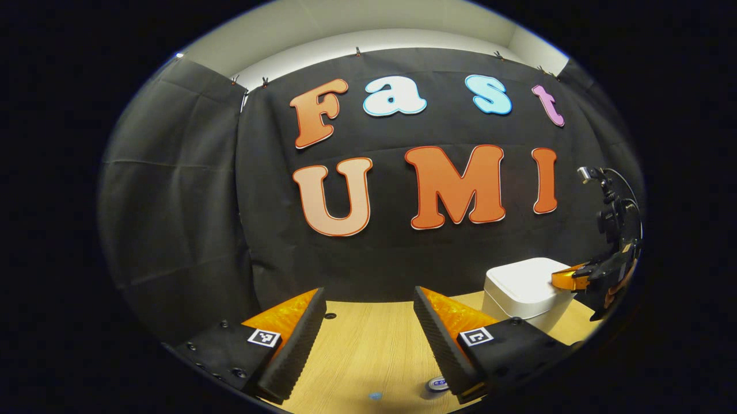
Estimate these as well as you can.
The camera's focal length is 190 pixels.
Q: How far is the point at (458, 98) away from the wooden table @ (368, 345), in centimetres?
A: 101.1 centimetres.
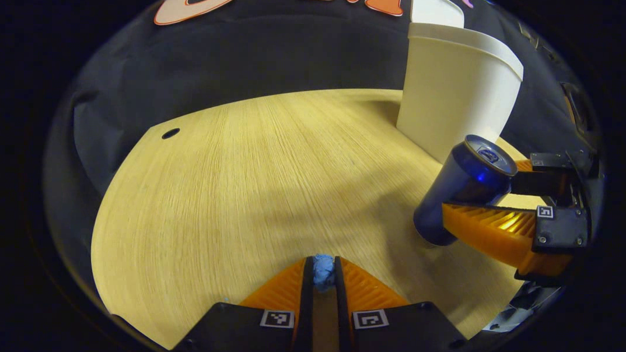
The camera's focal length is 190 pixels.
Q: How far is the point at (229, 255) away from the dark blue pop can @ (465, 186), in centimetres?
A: 23.0 centimetres.
